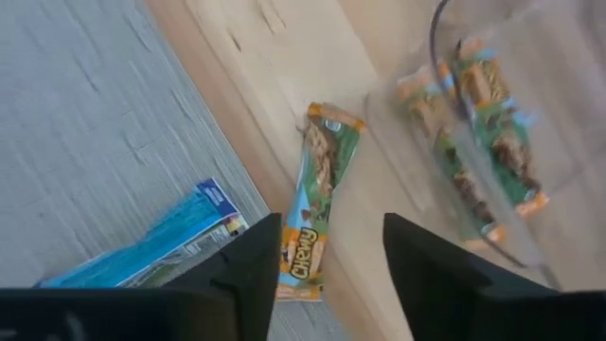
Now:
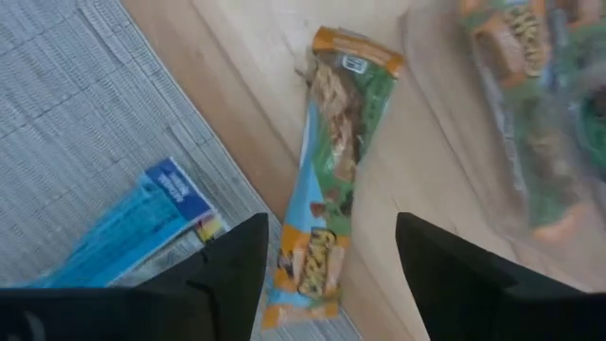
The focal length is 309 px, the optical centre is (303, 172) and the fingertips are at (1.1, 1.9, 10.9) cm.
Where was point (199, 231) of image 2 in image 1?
[227, 225]
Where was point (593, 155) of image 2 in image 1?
[501, 193]
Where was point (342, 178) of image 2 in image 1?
[322, 195]
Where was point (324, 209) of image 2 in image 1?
[310, 215]
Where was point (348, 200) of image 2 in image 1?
[327, 210]
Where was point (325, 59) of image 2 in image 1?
[314, 121]
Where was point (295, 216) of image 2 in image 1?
[291, 219]
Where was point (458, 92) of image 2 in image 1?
[402, 145]
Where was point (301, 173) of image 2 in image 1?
[296, 191]
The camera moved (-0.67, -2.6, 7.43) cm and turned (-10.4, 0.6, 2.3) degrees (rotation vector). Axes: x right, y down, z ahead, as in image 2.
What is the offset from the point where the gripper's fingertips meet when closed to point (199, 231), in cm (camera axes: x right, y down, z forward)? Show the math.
In image 1: (227, 225)
Lens distortion: small
Corrected for the turn = (227, 225) rotated by (10.4, -0.6, -2.3) degrees = (226, 171)
Shift in y = 171 - 231 = -60 px
Pixels from centre = 171 - 172 = -1 px
Depth = (focal length × move down - pixels from centre × move ahead) / shift = (309 × (-2.6) - (-1) × 7.43) / (-60) = (-803.4 - (-7.43)) / (-60) = -795.97 / (-60) = 13.3 cm
Right of the camera = (x - centre x) × depth / focal length = (199 - 303) × 13.3 / 309 = -4.5 cm
Down from the camera = (y - centre y) × depth / focal length = (231 - 172) × 13.3 / 309 = 2.5 cm
Offset = (right, down, depth) - fingertips = (-4.5, 2.5, 13.3) - (1.1, 1.9, 10.9) = (-5.6, 0.6, 2.4) cm
Is that point where the fingertips would close? no
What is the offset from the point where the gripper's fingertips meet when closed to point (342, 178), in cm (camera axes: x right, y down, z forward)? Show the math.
In image 1: (322, 195)
Lens distortion: small
Corrected for the turn = (322, 195) rotated by (10.4, -0.6, -2.3) degrees = (319, 138)
Shift in y = 138 - 178 = -40 px
Pixels from centre = 138 - 172 = -34 px
Depth = (focal length × move down - pixels from centre × move ahead) / shift = (309 × (-2.6) - (-34) × 7.43) / (-40) = (-803.4 - (-252.62)) / (-40) = -550.78 / (-40) = 13.8 cm
Right of the camera = (x - centre x) × depth / focal length = (342 - 303) × 13.8 / 309 = 1.7 cm
Down from the camera = (y - centre y) × depth / focal length = (178 - 172) × 13.8 / 309 = 0.3 cm
Offset = (right, down, depth) - fingertips = (1.7, 0.3, 13.8) - (1.1, 1.9, 10.9) = (0.6, -1.6, 2.9) cm
Is that point where the fingertips would close? no
